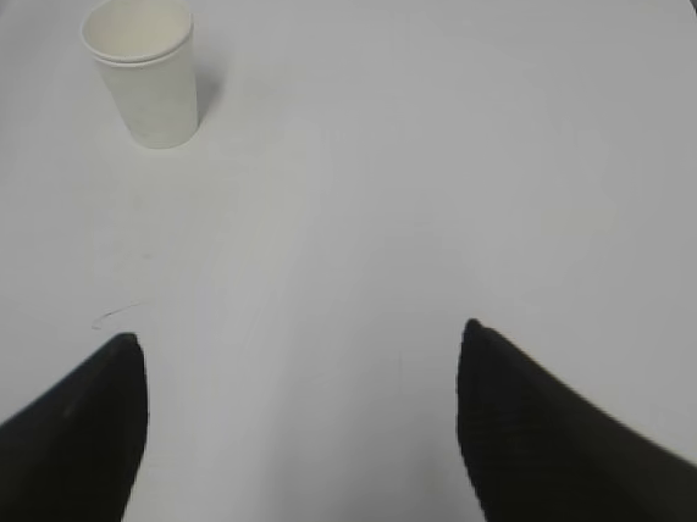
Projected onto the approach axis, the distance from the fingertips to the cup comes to 35 cm.
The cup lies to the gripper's left.
